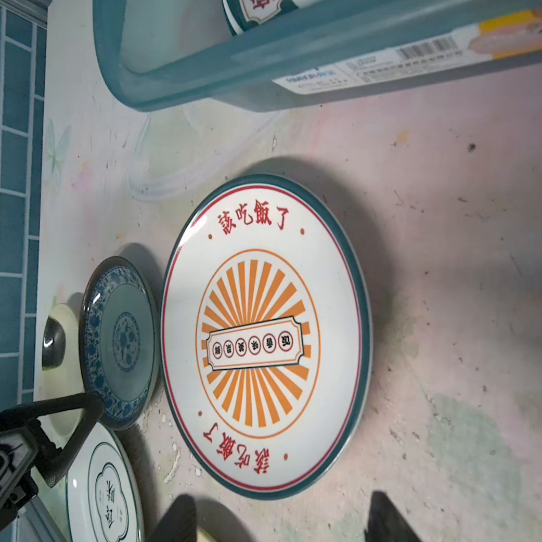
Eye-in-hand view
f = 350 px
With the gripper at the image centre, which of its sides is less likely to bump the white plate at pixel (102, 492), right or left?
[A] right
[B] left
[A]
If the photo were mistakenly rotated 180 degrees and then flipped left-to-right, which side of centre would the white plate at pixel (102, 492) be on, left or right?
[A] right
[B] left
[B]
